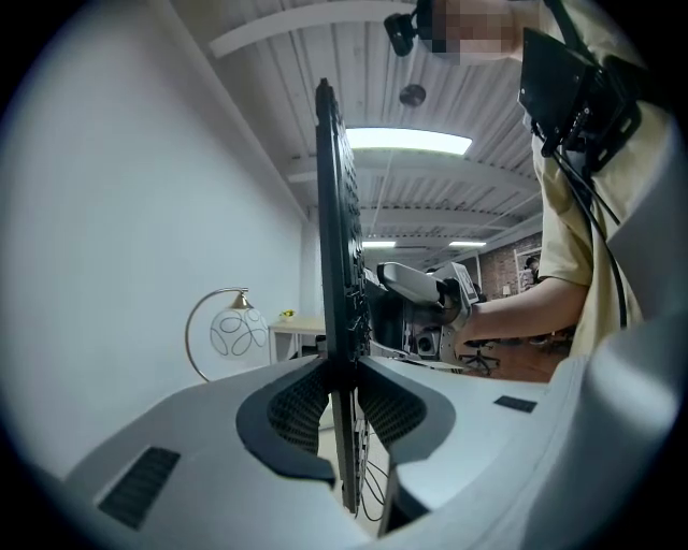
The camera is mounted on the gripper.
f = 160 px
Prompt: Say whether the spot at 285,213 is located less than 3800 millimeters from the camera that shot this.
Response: Yes

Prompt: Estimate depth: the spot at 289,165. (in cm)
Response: 189 centimeters

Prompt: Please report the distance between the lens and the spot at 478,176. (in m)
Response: 1.82 meters

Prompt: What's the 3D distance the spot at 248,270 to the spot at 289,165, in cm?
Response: 149 centimeters

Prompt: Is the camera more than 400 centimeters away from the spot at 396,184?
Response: No

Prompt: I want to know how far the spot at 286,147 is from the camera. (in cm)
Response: 172 centimeters

